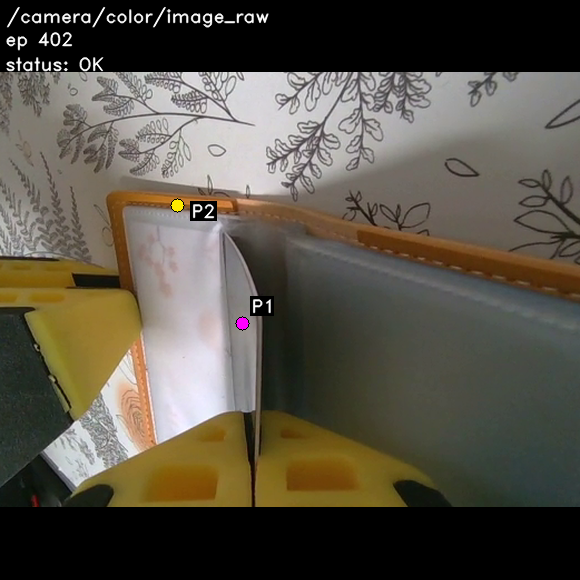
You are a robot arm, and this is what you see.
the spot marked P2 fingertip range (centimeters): 6.7
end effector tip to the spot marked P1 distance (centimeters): 2.6
